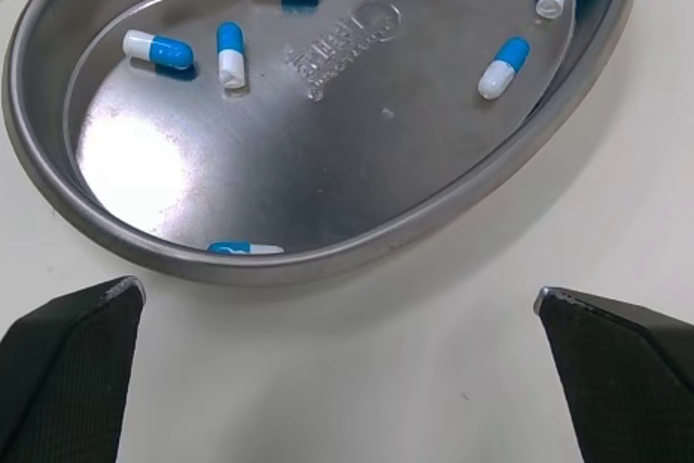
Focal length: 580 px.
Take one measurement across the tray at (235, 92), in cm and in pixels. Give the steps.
True size: about 13.2 cm
Endpoints: (5, 92), (587, 92)
Apparent size = 587 - 5 = 582 px
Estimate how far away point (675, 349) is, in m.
0.070
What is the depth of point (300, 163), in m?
0.155
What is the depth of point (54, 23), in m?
0.149
